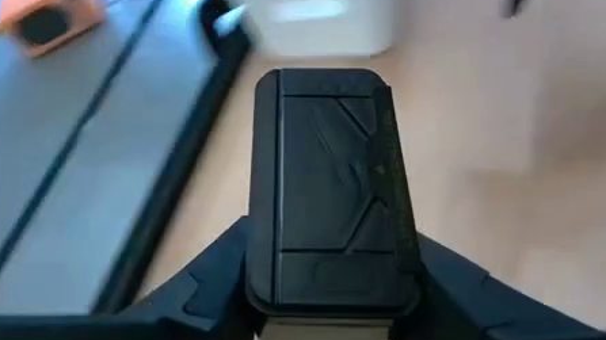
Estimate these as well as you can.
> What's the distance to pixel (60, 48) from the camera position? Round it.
I'd estimate 217 cm.
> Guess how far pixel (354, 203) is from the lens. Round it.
I'd say 9 cm.
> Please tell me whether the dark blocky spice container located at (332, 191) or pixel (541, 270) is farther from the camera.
Looks like pixel (541, 270).
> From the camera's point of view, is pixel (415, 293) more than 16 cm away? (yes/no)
no
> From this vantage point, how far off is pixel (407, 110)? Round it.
Its depth is about 34 cm.
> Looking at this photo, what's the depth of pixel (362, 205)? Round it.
I'd say 9 cm.
